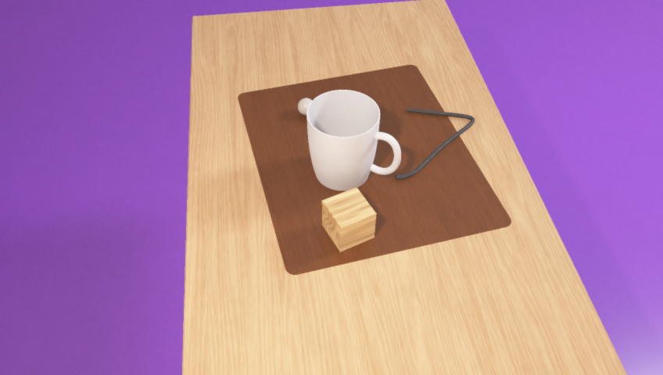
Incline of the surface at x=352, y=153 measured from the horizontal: 89°
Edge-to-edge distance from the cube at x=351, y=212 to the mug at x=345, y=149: 0.033 metres
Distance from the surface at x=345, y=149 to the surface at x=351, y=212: 0.086 metres
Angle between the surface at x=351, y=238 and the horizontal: 90°
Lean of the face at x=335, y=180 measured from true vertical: 9°
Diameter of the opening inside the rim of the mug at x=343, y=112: 0.096 metres
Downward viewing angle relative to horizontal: 47°
